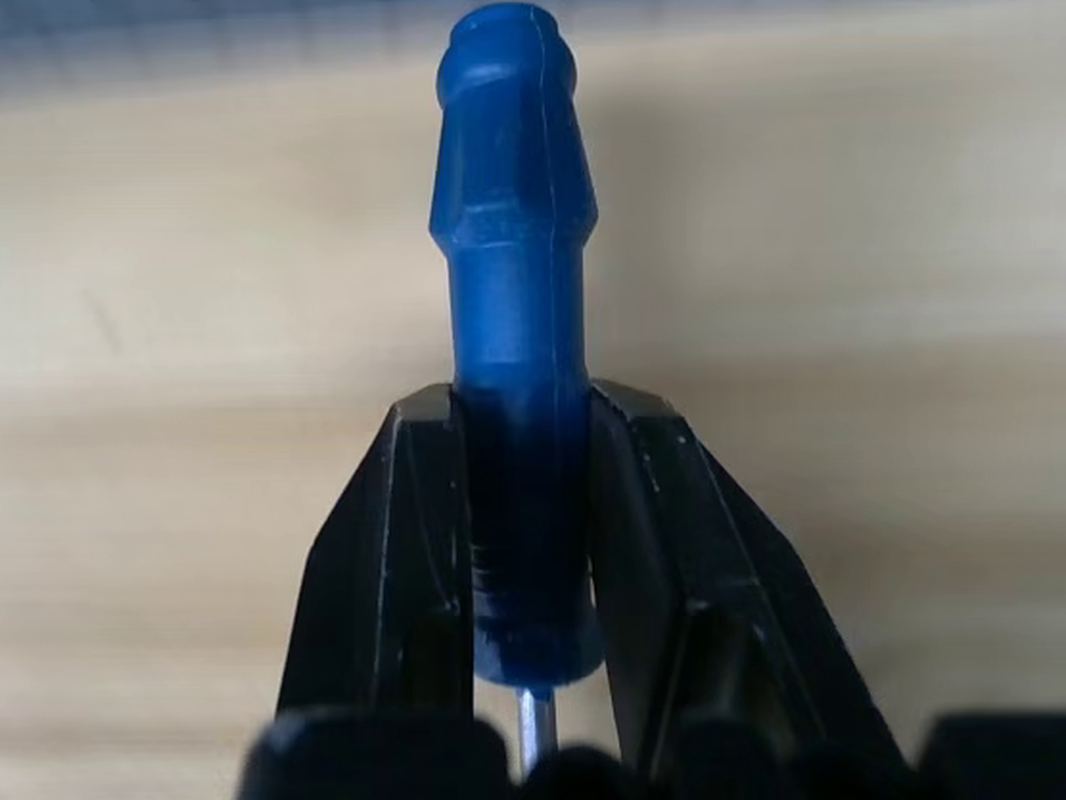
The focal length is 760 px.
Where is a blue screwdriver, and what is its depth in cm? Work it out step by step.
Position in the image: (512, 361)
Endpoints: (511, 4), (518, 685)
Size in pixels = √((518 − 511)² + (685 − 4)²) = 681 px
Actual size ≈ 8.6 cm
Depth = focal length × actual size / size in pixels = 760 × 8.6 / 681 = 9.6 cm
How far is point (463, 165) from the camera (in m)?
0.10
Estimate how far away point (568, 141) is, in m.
0.09
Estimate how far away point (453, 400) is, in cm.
9.3
